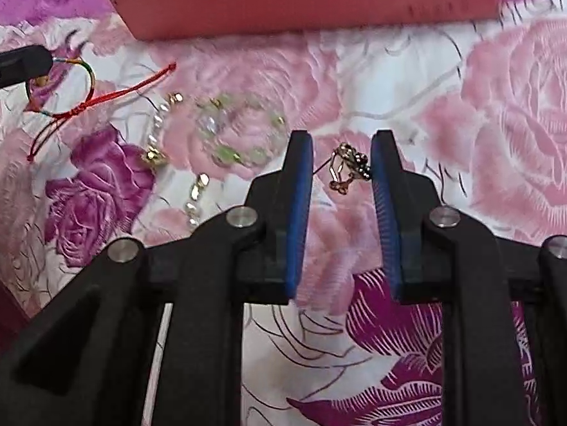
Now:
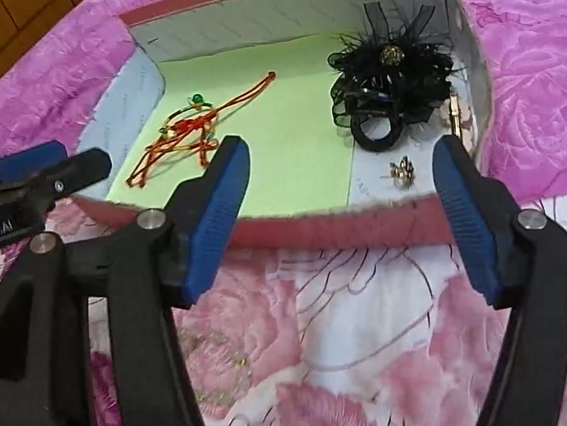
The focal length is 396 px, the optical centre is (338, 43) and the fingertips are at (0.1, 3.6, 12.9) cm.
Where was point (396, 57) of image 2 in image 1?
out of view
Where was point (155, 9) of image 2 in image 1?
out of view
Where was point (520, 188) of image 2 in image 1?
out of view
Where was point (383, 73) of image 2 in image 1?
out of view
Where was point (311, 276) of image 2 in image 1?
[351, 46]
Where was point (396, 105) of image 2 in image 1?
out of view
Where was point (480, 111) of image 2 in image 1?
out of view
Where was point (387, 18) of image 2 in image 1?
out of view
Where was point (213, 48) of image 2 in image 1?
out of view
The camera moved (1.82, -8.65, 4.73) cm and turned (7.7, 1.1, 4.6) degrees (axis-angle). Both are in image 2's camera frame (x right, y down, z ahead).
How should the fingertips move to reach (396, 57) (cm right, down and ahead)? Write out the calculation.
Match in image 1: out of view, so can't triangulate
Depth: about 23.0 cm
Right of the camera = (x - centre x) * depth / focal length = (396 - 338) * 23.0 / 396 = 3.4 cm
Down from the camera = (y - centre y) * depth / focal length = (57 - 43) * 23.0 / 396 = 0.8 cm
Offset = (right, down, depth) - fingertips = (3.4, 0.8, 23.0) - (0.1, 3.6, 12.9) = (3.3, -2.8, 10.1) cm
Between the fingers? no
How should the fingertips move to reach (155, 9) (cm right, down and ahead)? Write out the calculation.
Match in image 1: out of view, so can't triangulate
Depth: about 30.3 cm
Right of the camera: about -15.2 cm
Down from the camera: about -2.8 cm
Offset = (right, down, depth) - fingertips = (-15.2, -2.8, 30.3) - (0.1, 3.6, 12.9) = (-15.3, -6.4, 17.4) cm
Between the fingers? no
